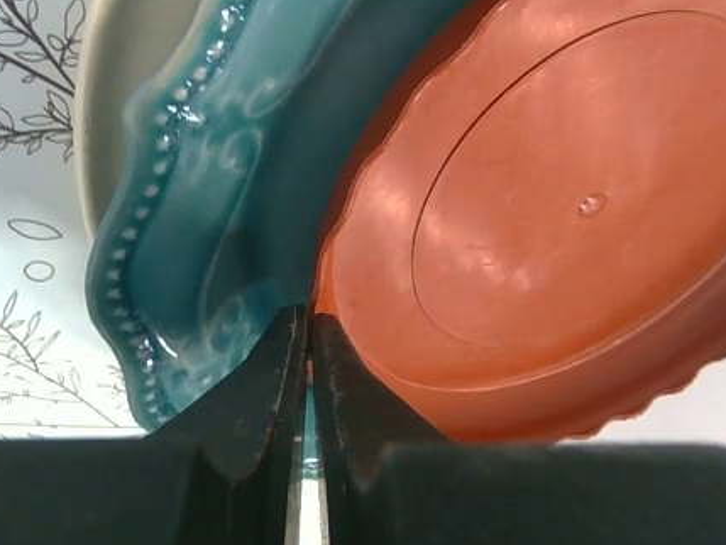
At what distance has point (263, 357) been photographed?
111mm

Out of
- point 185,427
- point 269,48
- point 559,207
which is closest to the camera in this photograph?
point 185,427

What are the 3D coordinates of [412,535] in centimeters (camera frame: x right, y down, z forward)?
(0.2, 1.3, 3.2)

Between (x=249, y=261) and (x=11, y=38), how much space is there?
0.064m

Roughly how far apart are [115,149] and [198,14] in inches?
1.23

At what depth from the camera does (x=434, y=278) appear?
7.01 inches

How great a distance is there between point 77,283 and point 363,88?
0.080m

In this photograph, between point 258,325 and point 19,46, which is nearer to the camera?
point 19,46

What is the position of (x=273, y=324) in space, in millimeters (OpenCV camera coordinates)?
(-18, 10, 132)

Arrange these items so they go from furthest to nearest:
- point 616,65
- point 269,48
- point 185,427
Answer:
point 616,65 → point 269,48 → point 185,427

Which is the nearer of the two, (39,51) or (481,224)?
(39,51)

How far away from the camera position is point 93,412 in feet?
0.589

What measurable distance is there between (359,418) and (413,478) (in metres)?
0.054

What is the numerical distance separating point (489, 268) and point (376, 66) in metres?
0.075

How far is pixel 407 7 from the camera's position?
129 mm

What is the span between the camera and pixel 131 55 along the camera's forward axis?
10.7cm

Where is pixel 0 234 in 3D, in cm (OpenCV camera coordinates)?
(-7.6, -0.8, 13.4)

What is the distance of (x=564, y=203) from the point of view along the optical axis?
0.600ft

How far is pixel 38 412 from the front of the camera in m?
0.169

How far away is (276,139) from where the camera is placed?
0.130 meters

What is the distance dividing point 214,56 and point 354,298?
0.078m

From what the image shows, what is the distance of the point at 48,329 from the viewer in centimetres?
15.5

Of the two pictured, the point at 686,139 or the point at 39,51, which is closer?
the point at 39,51
